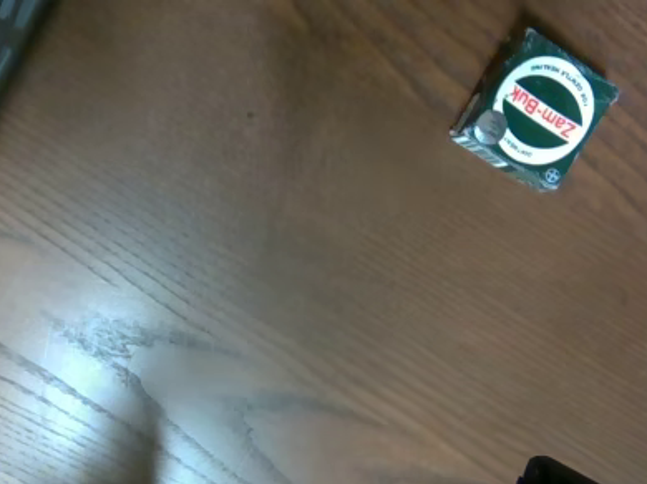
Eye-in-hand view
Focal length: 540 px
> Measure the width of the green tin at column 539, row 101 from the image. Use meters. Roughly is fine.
0.07 m
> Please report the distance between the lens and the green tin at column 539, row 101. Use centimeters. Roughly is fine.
29 cm
